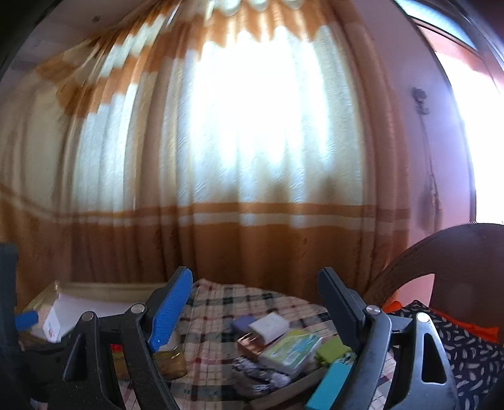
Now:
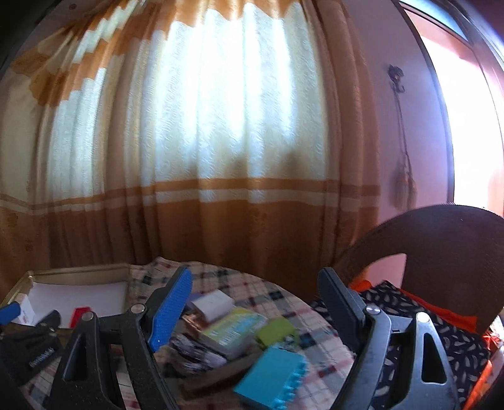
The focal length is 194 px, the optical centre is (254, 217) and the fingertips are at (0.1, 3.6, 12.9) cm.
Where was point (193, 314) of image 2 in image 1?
[247, 336]
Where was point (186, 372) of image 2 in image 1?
[252, 394]
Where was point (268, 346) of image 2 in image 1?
[332, 363]
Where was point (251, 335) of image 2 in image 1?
[310, 354]
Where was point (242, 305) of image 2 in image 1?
[294, 326]
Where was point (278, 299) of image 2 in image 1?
[327, 320]
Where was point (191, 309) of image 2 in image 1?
[244, 331]
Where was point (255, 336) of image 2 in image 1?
[315, 355]
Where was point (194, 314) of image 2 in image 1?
[249, 336]
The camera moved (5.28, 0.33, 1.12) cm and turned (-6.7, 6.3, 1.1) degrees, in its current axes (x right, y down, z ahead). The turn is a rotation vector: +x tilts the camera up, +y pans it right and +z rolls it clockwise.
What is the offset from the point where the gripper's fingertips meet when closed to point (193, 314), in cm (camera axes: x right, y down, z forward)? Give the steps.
Same point in image 1: (247, 336)
Lens distortion: too large to triangulate
Depth: about 24.0 cm
Right of the camera: about -8.6 cm
Down from the camera: about 13.7 cm
Offset = (right, down, depth) - fingertips = (-8.6, 13.7, 24.0) - (0.1, 3.6, 12.9) = (-8.7, 10.1, 11.1) cm
Between the fingers? no
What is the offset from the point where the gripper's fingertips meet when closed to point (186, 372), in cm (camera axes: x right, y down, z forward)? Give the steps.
Same point in image 1: (252, 394)
Lens distortion: too large to triangulate
Depth: about 13.6 cm
Right of the camera: about -6.7 cm
Down from the camera: about 15.3 cm
Offset = (right, down, depth) - fingertips = (-6.7, 15.3, 13.6) - (0.1, 3.6, 12.9) = (-6.8, 11.7, 0.7) cm
Between the fingers? no
